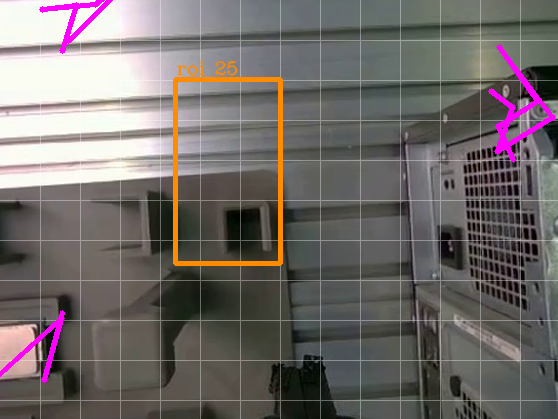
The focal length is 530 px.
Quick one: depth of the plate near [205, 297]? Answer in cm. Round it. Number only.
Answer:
35
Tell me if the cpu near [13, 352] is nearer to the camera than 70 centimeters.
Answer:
yes
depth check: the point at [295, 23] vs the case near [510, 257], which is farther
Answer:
point at [295, 23]
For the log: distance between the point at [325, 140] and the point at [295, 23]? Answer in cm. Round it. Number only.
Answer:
8
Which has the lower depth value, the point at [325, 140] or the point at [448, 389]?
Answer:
point at [448, 389]
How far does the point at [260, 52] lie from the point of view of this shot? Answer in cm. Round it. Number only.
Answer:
35
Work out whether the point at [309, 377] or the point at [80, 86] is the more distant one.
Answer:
point at [80, 86]
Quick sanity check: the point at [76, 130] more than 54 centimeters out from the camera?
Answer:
no
